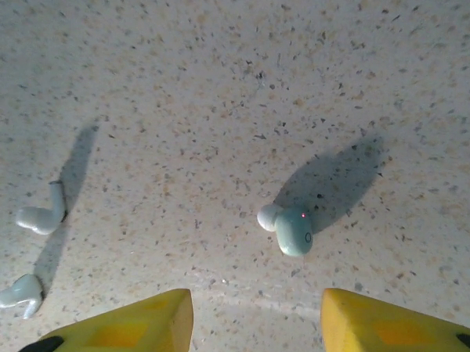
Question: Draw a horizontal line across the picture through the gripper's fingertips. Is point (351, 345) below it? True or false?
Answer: True.

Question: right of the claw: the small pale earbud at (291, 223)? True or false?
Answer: True.

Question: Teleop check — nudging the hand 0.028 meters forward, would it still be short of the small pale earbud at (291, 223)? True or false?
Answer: True.

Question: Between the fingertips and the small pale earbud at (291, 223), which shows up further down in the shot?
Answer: The fingertips.

